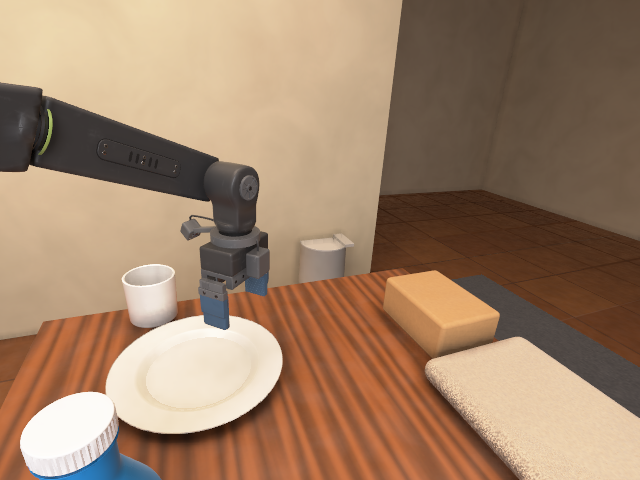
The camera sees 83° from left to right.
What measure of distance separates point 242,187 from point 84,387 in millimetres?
385

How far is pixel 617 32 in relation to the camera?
3588 mm

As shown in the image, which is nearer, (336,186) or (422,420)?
(422,420)

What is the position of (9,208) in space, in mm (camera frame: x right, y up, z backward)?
(-1341, 136, -1559)

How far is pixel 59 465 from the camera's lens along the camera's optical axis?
21.0 centimetres

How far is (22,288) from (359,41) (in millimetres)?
2037

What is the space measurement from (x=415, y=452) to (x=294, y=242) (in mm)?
1731

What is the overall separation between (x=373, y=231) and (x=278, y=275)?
2.216ft

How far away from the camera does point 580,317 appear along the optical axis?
7.249 ft

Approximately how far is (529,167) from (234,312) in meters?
4.92

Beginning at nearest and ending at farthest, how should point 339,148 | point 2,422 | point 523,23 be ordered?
point 2,422 < point 339,148 < point 523,23

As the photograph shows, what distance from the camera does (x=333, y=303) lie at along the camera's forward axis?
2.576 feet

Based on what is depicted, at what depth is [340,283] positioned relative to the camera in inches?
34.26

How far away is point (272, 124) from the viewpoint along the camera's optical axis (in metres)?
1.85

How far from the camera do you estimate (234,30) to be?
5.360 feet

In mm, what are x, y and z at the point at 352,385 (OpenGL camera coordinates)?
(51, -228, -566)

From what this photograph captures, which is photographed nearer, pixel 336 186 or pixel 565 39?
pixel 336 186

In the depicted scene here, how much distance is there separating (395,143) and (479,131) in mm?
1341

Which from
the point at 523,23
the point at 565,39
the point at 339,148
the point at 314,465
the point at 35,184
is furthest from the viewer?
the point at 523,23

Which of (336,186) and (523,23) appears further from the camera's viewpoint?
(523,23)

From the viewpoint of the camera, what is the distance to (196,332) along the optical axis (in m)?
0.65

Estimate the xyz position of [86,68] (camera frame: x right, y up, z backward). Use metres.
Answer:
(-0.959, 0.705, -1.484)

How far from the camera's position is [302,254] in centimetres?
214.1
